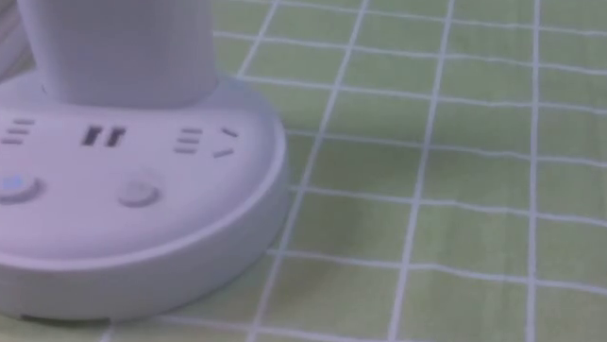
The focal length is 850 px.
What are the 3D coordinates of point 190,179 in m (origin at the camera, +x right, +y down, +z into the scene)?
(-0.040, 0.003, 0.315)

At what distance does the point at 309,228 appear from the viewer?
1.109ft

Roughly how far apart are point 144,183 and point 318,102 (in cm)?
11.9

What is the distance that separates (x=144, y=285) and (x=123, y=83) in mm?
89

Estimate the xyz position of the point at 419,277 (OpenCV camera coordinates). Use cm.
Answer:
(4.3, 3.9, 31.3)

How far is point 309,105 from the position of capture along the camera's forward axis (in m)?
0.404

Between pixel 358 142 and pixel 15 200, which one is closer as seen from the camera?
pixel 15 200

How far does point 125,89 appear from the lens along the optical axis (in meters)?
0.347

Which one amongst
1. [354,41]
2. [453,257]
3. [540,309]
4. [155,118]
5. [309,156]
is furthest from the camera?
[354,41]

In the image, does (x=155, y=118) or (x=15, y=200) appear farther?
(x=155, y=118)

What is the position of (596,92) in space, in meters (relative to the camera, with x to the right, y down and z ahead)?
(0.141, -0.039, 0.404)

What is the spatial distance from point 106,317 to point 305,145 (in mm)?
121

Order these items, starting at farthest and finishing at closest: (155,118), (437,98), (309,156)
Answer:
(437,98)
(309,156)
(155,118)

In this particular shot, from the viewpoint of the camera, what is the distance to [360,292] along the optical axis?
0.308m

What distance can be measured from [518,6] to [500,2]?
1.0 cm

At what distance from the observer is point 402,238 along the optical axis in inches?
13.02

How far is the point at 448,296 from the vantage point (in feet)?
1.001

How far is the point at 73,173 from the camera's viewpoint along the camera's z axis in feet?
1.045

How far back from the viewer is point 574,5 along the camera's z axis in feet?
1.540

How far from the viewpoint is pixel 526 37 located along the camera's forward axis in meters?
0.446

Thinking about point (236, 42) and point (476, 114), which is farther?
point (236, 42)

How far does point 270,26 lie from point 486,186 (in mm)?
164

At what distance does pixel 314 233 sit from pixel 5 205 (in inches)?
4.28
